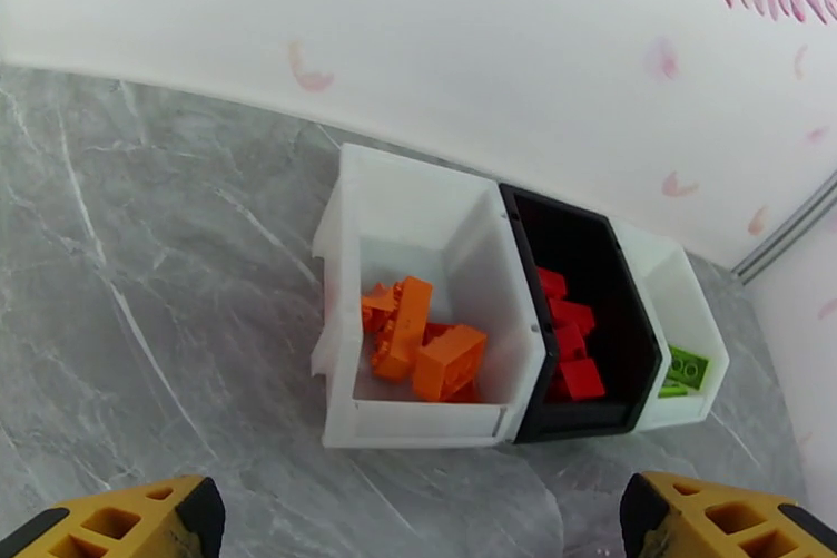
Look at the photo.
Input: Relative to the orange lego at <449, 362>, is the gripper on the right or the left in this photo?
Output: Left
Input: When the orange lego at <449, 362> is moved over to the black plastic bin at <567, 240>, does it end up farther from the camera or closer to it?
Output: Farther
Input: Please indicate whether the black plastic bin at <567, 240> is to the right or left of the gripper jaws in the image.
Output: Right
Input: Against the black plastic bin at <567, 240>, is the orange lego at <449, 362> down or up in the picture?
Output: Down
